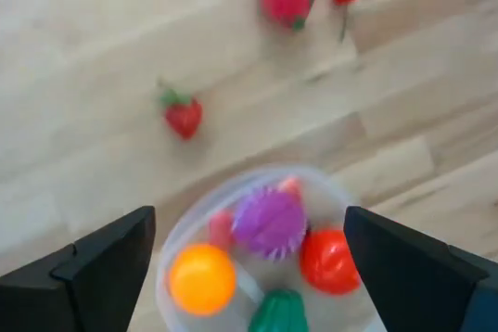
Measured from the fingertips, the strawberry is 6.1 in away.
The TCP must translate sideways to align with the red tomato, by 2.5 in right.
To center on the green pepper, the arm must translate right.
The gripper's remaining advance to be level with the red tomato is 3.5 in.
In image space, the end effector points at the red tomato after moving down.
